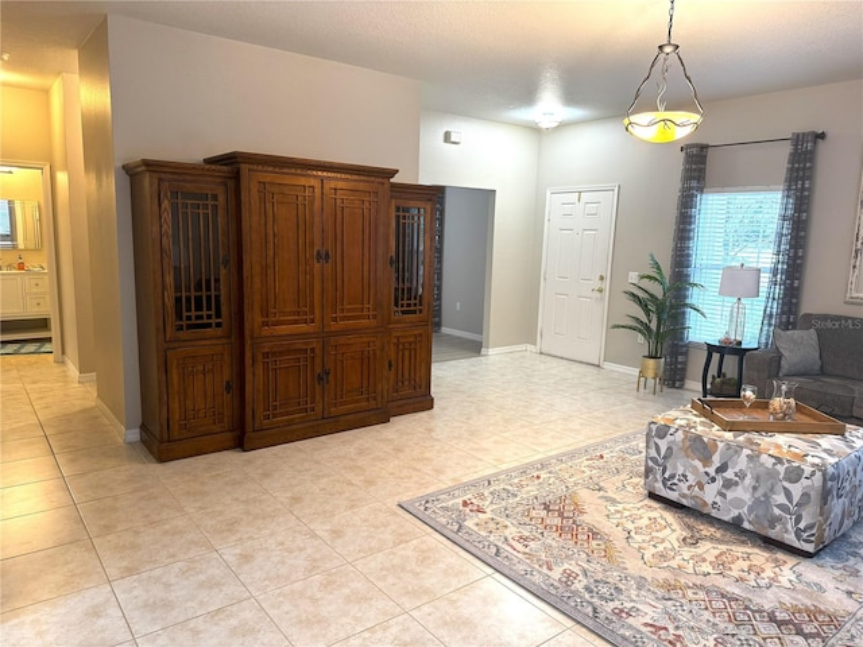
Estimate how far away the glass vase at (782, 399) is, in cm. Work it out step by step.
Opposite edges: (782, 379), (782, 420)
True size ≈ 22.2 cm
Apparent size = 420 - 379 = 41 px
Focal length ≈ 580 px
Depth = focal length × true size / apparent size = 580 × 22.2 / 41 = 314.0 cm
